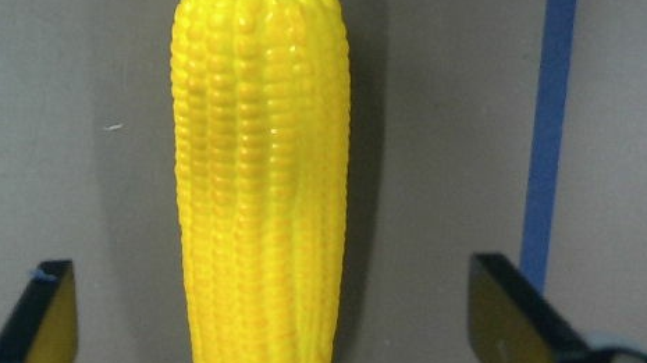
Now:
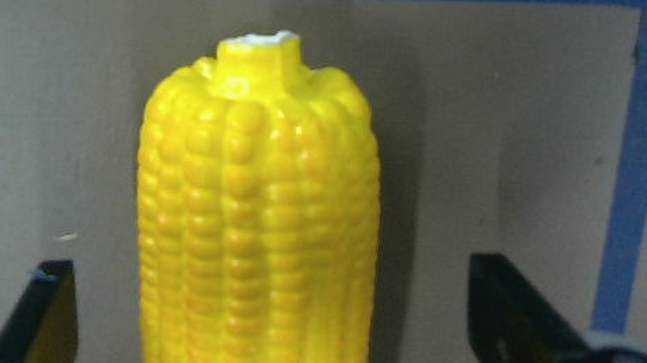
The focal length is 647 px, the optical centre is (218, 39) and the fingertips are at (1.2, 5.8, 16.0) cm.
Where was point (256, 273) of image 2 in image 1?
[260, 114]
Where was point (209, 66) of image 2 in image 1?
out of view
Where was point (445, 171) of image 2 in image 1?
[405, 66]
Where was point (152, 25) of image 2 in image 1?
out of view
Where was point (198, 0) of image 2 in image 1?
out of view
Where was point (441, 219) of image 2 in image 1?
[404, 104]
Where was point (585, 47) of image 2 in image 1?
out of view
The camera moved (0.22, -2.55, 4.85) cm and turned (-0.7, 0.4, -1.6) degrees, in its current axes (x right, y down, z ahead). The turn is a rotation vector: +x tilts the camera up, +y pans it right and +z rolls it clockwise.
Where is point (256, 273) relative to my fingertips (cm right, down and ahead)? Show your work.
Same point in image 1: (260, 114)
Lens distortion: small
Corrected for the turn = (260, 114) rotated by (0.7, -0.4, 1.6) degrees = (253, 107)
Disparity in y = 107 - 273 = -166 px
Pixels from centre = 107 - 39 = 68 px
Depth = (focal length * move down - pixels from centre * move ahead) / disparity = (647 * (-2.55) - 68 * 4.85) / (-166) = (-1649.85 - 329.8) / (-166) = -1979.65 / (-166) = 11.9 cm
Right of the camera = (x - centre x) * depth / focal length = (256 - 218) * 11.9 / 647 = 0.7 cm
Down from the camera = (y - centre y) * depth / focal length = (273 - 39) * 11.9 / 647 = 4.3 cm
From the fingertips = (right, down, depth) - fingertips = (0.7, 4.3, 11.9) - (1.2, 5.8, 16.0) = (-0.5, -1.5, -4.1) cm
Between the fingers? no
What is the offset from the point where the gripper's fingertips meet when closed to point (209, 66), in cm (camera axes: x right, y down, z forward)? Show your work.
Same point in image 1: out of view, so can't triangulate
Depth ~ 14.2 cm
Right of the camera = (x - centre x) * depth / focal length = (209 - 218) * 14.2 / 647 = -0.2 cm
Down from the camera = (y - centre y) * depth / focal length = (66 - 39) * 14.2 / 647 = 0.6 cm
From the fingertips = (right, down, depth) - fingertips = (-0.2, 0.6, 14.2) - (1.2, 5.8, 16.0) = (-1.4, -5.2, -1.8) cm
Between the fingers? no
